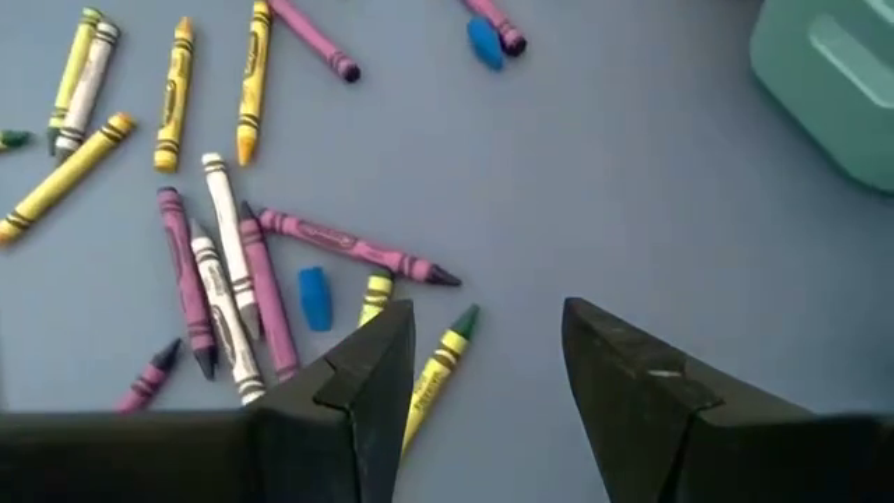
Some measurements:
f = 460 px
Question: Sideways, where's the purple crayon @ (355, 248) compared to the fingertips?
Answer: Close to 47 mm to the left.

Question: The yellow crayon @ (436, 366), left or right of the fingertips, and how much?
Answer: Approximately 14 mm to the left.

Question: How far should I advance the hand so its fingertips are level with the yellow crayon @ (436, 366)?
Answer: 44 mm from the fingertips.

